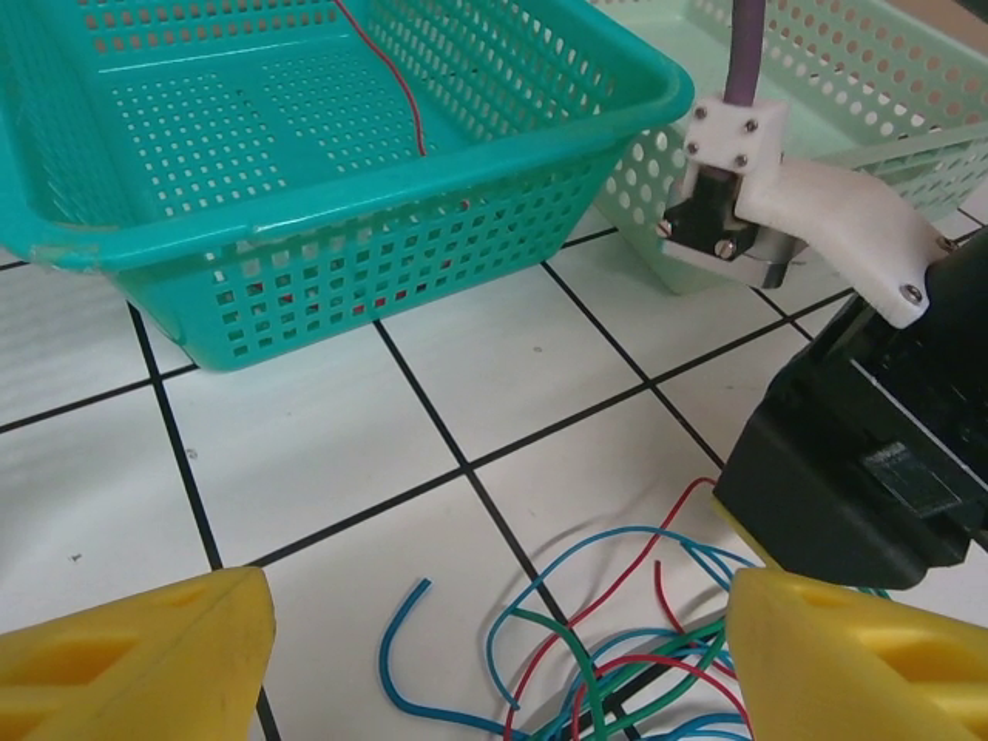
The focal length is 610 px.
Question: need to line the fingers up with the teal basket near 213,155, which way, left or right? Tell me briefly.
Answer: From what I can see, left.

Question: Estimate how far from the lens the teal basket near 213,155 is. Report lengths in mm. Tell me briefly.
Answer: About 363 millimetres from the camera.

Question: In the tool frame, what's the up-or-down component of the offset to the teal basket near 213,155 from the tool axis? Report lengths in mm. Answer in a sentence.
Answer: You need 28 millimetres up.

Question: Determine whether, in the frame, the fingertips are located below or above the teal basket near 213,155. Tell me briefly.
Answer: In the frame, the fingertips are below the teal basket near 213,155.

